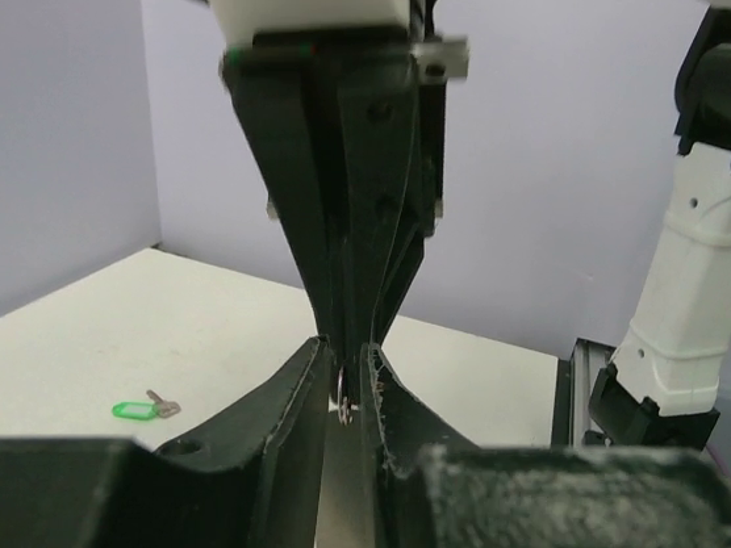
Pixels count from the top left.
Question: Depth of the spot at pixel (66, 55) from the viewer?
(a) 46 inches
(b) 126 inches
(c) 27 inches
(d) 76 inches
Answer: (c)

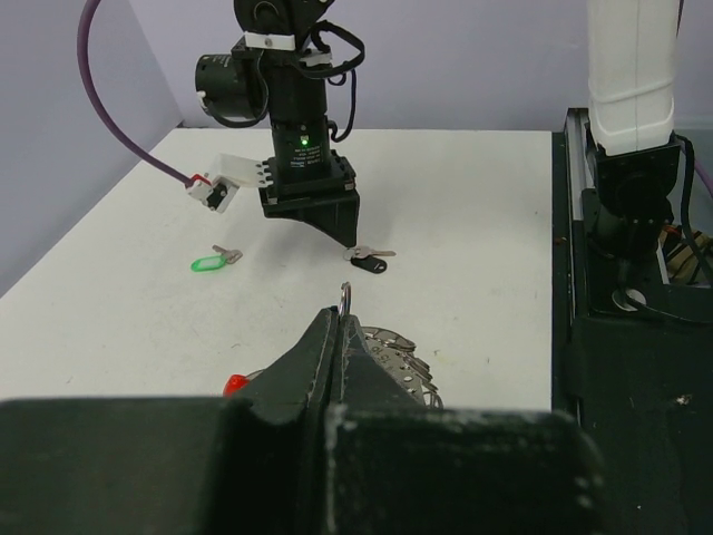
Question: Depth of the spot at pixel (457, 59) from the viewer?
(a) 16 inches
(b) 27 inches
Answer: (b)

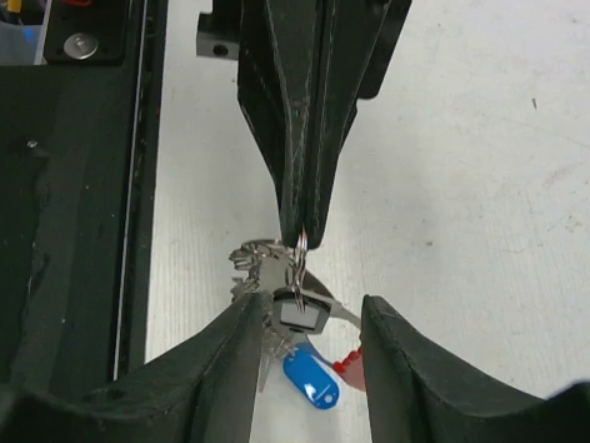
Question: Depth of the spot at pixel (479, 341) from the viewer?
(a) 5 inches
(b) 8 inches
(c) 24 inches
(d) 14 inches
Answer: (d)

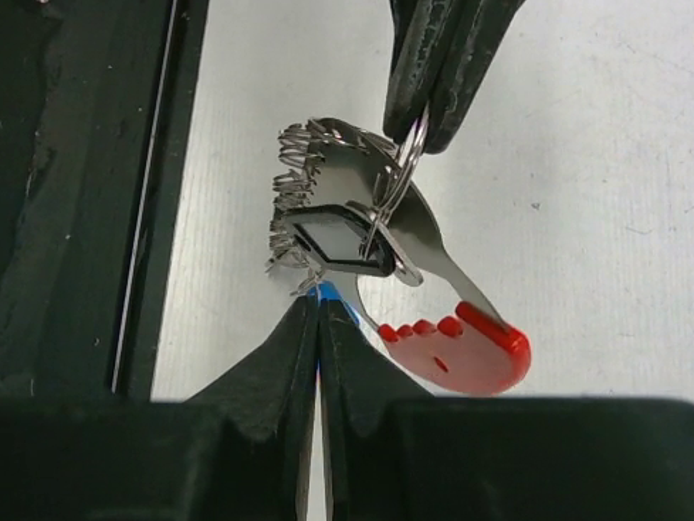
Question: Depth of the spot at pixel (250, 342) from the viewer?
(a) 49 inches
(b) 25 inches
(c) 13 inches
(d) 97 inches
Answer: (c)

